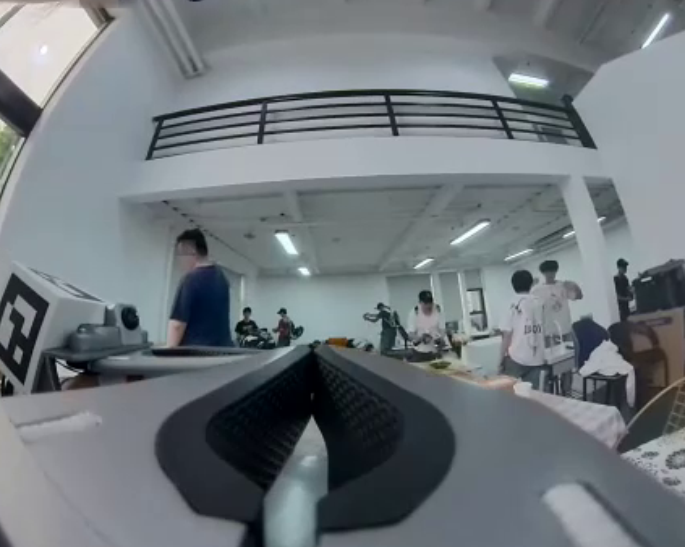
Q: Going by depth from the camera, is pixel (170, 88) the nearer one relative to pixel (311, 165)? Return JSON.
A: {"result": false}
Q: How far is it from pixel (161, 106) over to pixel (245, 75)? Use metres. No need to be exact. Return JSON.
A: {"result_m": 1.3}
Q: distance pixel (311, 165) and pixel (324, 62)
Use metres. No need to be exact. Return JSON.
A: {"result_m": 2.0}
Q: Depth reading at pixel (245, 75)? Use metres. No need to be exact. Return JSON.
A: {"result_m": 2.7}
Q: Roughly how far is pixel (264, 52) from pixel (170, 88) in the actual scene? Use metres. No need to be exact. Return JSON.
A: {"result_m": 1.6}
